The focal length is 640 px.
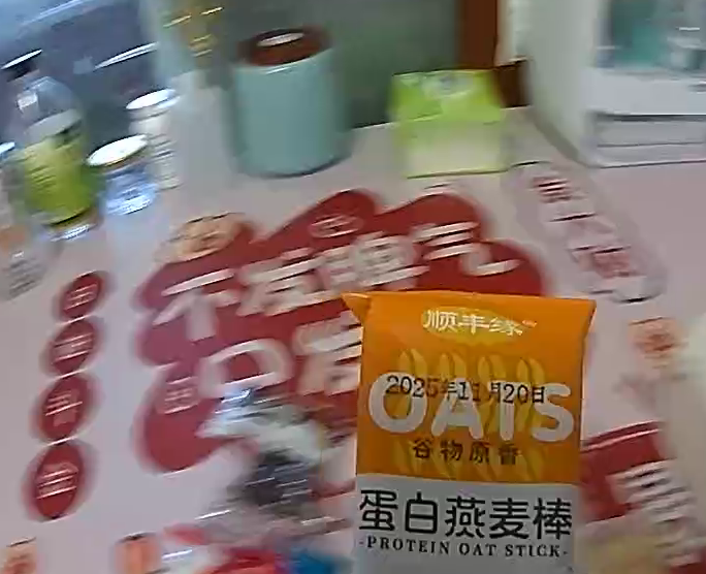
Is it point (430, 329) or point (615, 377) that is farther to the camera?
point (615, 377)

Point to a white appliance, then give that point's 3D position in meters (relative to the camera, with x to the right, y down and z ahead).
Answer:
(662, 36), at (0.278, -0.258, 0.528)

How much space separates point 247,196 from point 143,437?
291mm

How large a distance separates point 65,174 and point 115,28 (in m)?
0.17

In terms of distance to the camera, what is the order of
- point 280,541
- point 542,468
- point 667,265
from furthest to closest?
point 667,265 → point 280,541 → point 542,468

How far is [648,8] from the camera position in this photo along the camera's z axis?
50.9 centimetres

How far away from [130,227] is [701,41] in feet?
1.93

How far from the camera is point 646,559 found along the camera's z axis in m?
0.27

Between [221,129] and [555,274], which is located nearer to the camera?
[555,274]

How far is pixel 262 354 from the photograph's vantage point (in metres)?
0.45

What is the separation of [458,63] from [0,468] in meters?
0.64

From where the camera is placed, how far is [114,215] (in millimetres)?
644

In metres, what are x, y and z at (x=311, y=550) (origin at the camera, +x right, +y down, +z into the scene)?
(-0.023, 0.129, 0.296)

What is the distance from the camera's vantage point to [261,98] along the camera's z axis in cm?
59.3

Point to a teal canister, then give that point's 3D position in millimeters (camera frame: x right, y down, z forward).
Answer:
[290, 105], at (-63, -176, 596)

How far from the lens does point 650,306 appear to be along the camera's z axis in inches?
17.52

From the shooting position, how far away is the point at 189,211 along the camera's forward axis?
2.041 feet

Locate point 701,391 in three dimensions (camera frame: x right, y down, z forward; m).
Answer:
(0.178, 0.048, 0.287)

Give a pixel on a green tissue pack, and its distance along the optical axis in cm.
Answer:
(448, 121), 57.9 cm

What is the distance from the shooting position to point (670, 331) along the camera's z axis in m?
0.42
